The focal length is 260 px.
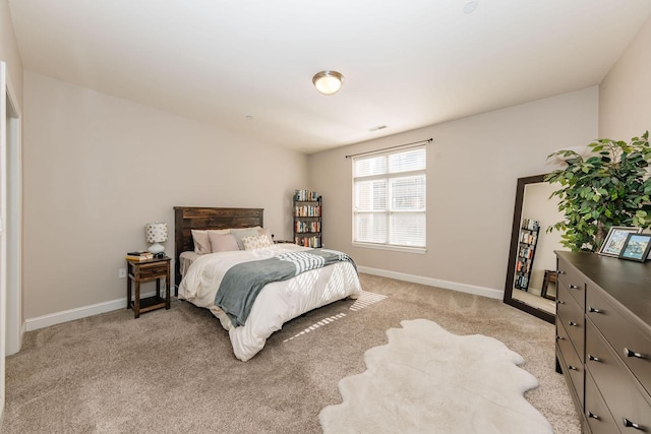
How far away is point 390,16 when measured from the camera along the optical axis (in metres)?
1.88

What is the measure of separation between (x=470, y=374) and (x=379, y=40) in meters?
2.69

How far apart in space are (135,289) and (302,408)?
7.80ft

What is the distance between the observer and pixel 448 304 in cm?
336

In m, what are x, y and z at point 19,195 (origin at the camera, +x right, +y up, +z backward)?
(-2.61, 0.18, -2.22)

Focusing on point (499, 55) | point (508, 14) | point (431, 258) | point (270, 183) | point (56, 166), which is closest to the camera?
point (508, 14)

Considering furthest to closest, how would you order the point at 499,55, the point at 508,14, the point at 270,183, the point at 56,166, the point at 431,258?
the point at 270,183 > the point at 431,258 > the point at 56,166 > the point at 499,55 > the point at 508,14

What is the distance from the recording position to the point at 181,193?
376 cm

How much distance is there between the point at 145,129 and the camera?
11.2 feet

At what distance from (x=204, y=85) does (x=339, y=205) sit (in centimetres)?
322

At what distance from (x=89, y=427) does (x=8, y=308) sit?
1506mm

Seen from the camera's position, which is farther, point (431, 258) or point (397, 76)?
point (431, 258)

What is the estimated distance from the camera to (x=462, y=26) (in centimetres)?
197

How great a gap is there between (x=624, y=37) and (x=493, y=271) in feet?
8.79

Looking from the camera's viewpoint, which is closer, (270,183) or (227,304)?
(227,304)

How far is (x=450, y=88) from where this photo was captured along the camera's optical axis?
2926 millimetres

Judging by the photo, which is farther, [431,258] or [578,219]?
[431,258]

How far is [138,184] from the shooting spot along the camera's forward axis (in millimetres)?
3350

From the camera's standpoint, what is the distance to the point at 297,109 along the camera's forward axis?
3.45 metres

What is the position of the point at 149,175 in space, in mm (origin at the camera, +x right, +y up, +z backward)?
(-2331, 551, -3438)

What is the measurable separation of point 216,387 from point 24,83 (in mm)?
3443

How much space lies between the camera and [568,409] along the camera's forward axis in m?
1.59

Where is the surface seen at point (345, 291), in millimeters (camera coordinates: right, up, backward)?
(249, -933, -3270)
